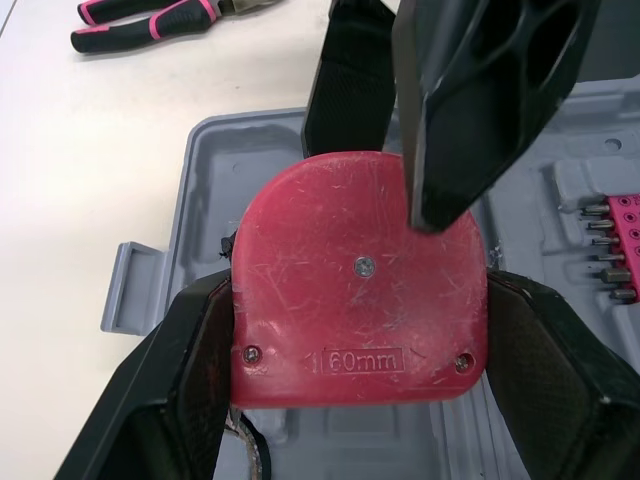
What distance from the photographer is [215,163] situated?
211mm

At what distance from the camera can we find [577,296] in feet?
0.532

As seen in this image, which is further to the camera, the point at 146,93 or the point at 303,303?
the point at 146,93

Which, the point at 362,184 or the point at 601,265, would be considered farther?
the point at 601,265

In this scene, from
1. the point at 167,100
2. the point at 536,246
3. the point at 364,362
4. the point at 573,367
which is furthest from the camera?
the point at 167,100

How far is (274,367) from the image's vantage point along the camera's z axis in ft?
0.274

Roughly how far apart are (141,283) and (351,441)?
0.112 m

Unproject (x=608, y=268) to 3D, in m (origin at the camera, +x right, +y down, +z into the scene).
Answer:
(0.118, 0.012, 0.159)

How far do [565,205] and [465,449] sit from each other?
11.2 centimetres

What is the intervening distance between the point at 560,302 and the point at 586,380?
0.019m

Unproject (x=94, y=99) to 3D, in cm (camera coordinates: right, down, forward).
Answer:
(-15.2, -9.5, 26.3)

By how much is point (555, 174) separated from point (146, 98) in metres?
0.243

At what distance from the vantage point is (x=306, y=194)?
3.46 inches

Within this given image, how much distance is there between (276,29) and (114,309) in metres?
0.208

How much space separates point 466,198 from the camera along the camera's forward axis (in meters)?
0.061

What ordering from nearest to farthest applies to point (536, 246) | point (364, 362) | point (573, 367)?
point (573, 367) < point (364, 362) < point (536, 246)

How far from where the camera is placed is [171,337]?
0.068 metres

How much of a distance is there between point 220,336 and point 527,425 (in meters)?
0.061

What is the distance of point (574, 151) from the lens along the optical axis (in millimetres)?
191

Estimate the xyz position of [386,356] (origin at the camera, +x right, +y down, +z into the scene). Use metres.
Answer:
(0.014, 0.025, 0.083)

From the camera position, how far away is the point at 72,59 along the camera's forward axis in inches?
11.19

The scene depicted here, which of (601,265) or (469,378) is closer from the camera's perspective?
(469,378)

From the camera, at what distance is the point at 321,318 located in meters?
0.084
